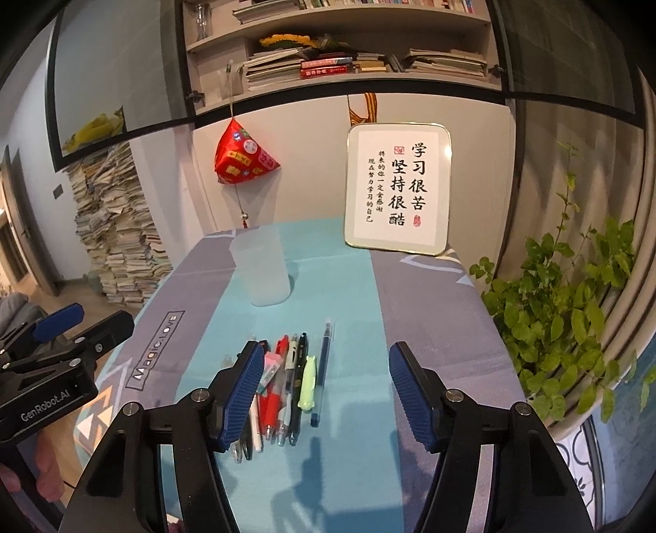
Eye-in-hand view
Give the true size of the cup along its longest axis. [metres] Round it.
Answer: around 0.12 m
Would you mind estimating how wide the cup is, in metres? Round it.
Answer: around 0.07 m
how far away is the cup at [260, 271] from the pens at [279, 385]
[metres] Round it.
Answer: around 0.15 m
